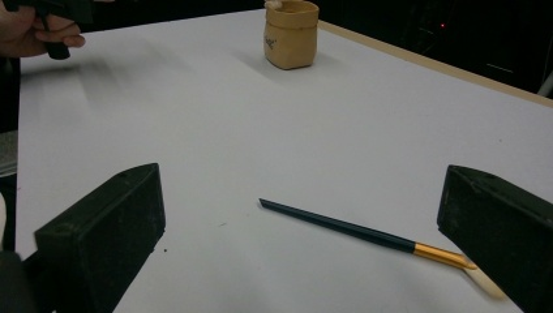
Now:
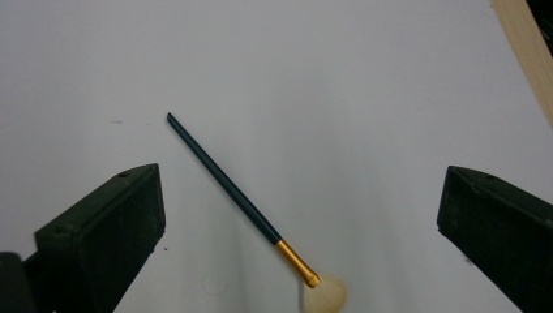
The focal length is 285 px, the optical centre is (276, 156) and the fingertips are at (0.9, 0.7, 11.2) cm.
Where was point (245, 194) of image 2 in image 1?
[359, 224]
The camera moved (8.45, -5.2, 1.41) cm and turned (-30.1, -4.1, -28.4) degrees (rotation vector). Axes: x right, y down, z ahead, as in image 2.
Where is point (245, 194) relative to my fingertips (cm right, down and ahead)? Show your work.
Same point in image 1: (359, 224)
Lens distortion: small
Without the rotation = (359, 224) rotated by (30.1, 4.1, 28.4) degrees = (373, 114)
Parallax in x = 373 - 245 = 128 px
Pixels from centre = 373 - 276 = 97 px
Depth = (focal length * move right - pixels from centre * move ahead) / parallax = (285 * 8.45 - 97 * 1.41) / 128 = (2408.25 - 136.77) / 128 = 2271.48 / 128 = 17.7 cm
Right of the camera = (x - centre x) * depth / focal length = (245 - 276) * 17.7 / 285 = -1.9 cm
Down from the camera = (y - centre y) * depth / focal length = (194 - 156) * 17.7 / 285 = 2.4 cm
From the fingertips = (right, down, depth) - fingertips = (-1.9, 2.4, 17.7) - (0.9, 0.7, 11.2) = (-2.8, 1.7, 6.5) cm
Between the fingers? no
